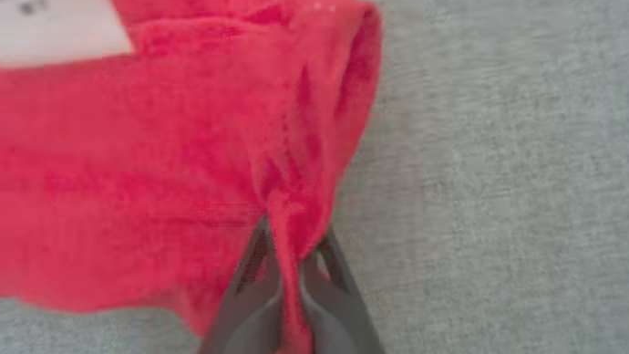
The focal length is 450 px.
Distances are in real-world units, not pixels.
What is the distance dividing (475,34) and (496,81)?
0.013 metres

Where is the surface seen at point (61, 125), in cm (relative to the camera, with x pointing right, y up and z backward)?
(-6.4, 1.3, -11.3)

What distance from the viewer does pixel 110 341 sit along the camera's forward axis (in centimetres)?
11.0

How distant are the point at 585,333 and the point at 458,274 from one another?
3.3 centimetres

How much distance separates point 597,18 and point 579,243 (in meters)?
0.053

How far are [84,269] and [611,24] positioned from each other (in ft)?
0.467

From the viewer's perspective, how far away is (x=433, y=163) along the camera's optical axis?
107mm

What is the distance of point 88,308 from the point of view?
0.111 meters

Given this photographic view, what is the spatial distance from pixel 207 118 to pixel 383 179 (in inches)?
1.77

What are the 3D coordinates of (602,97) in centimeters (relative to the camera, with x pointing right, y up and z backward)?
(6.7, 1.9, -10.7)

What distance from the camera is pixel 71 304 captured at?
111 millimetres

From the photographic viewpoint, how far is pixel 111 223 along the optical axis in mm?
112

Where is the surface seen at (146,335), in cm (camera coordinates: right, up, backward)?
(-4.3, -4.0, -11.0)

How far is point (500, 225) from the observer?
0.105 metres

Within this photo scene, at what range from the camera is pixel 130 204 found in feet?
0.365

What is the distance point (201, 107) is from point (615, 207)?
0.332 feet

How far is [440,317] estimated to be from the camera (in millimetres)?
104

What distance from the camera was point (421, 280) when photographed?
10.5cm
